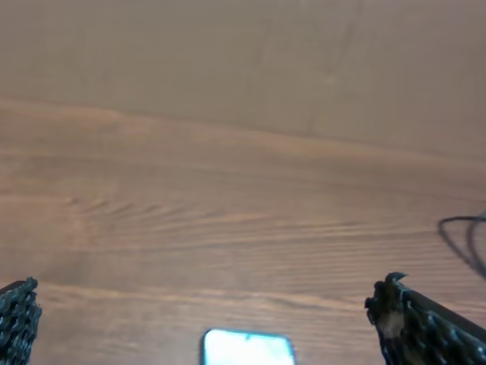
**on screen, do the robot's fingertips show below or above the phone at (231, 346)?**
In the 2D image, the robot's fingertips are above the phone at (231, 346).

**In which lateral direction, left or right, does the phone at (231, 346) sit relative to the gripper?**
From what I can see, right.

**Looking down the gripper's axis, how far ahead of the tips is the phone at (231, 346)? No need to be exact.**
12 cm.

